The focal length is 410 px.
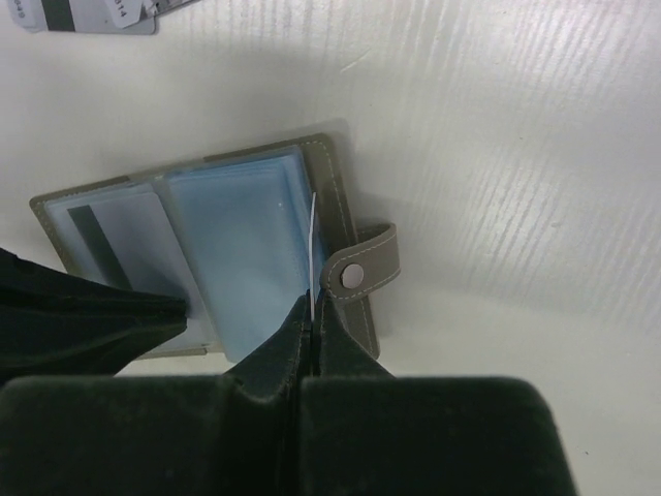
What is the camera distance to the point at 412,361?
200 millimetres

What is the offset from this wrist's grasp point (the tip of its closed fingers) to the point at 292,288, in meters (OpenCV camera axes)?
(-0.012, -0.003, 0.029)

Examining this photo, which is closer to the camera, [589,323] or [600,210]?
[600,210]

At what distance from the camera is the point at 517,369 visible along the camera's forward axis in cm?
18.9

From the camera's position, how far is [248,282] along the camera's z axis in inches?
7.24

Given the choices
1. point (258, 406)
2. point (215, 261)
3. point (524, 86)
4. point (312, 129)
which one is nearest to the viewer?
point (258, 406)

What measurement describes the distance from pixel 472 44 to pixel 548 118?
0.04 m

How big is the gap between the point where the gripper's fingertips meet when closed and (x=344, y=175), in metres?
0.05

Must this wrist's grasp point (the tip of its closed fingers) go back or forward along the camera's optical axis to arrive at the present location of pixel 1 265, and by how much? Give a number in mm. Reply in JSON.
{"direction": "back", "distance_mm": 19}

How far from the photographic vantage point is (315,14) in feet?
0.47

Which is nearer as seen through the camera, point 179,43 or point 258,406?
point 258,406

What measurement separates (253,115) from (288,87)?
0.74 inches

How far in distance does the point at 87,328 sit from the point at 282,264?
0.253ft

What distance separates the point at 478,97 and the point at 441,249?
0.201ft

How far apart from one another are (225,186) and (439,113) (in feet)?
0.29

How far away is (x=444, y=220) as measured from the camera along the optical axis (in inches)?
6.53

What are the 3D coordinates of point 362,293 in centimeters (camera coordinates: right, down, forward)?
(1.1, 1.7, 15.9)

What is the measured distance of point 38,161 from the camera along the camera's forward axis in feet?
0.65

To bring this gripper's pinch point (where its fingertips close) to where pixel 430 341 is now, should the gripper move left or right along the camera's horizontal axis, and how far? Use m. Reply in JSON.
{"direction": "right", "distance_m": 0.052}

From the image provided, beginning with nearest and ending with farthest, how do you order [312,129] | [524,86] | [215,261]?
[524,86]
[312,129]
[215,261]

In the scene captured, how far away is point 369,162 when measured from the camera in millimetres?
163

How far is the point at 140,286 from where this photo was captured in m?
0.21

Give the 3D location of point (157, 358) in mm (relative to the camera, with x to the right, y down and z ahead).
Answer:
(-103, 63, 237)

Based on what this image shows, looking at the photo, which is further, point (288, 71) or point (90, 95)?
point (90, 95)

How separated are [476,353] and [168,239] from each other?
155 millimetres

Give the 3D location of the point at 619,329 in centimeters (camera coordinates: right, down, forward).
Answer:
(12.1, 3.3, 17.0)

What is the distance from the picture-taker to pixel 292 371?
81 mm
